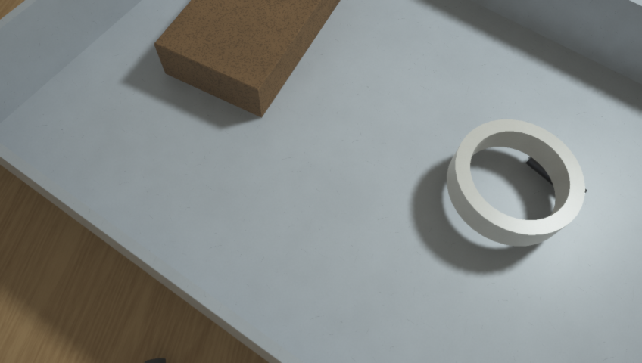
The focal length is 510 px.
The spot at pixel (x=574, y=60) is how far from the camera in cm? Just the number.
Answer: 48.5
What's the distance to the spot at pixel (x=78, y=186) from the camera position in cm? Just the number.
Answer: 41.1
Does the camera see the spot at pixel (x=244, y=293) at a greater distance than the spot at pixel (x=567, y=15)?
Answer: no
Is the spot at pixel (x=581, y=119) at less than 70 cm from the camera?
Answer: yes
